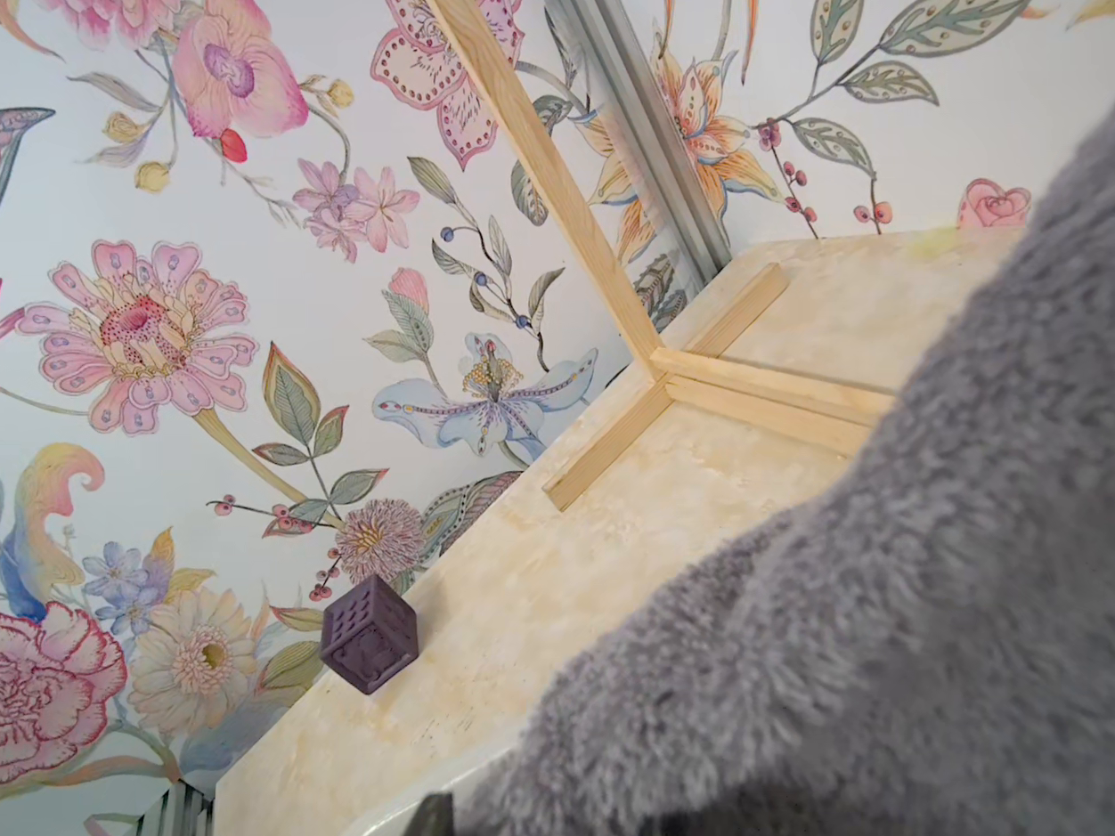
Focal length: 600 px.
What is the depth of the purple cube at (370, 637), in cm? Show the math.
Actual size ~ 7.8 cm
Edge pixels: (339, 598), (397, 672)
Size in the image = sqrt((397 - 339)**2 + (672 - 598)**2) = 94 px
Distance from the camera = focal length * actual size / size in the image = 600 * 7.8 / 94 = 49.8 cm
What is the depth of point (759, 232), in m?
0.587
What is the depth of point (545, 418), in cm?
64.0
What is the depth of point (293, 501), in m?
0.561
